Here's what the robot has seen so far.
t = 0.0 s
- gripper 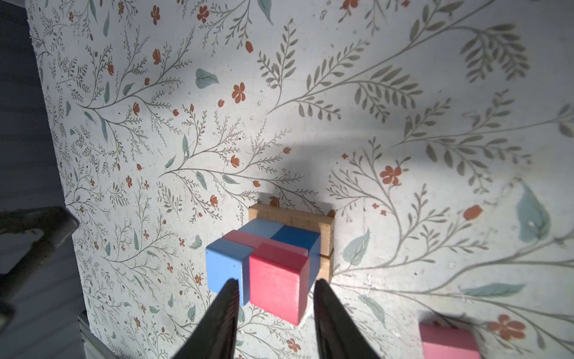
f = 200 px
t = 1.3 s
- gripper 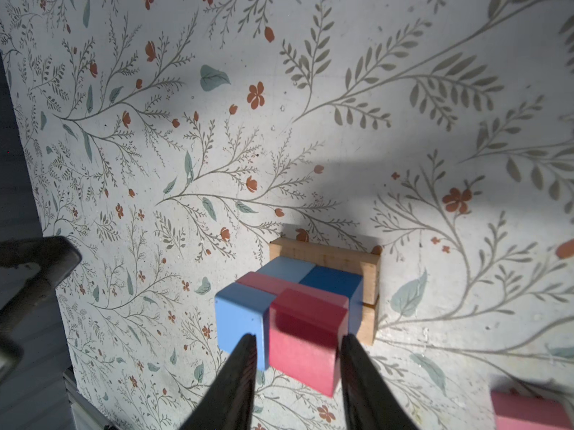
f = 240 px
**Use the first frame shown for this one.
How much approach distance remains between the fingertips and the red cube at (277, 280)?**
0.8 centimeters

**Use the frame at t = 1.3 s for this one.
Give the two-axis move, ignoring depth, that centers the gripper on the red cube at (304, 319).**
right 0.3 centimeters, up 0.9 centimeters

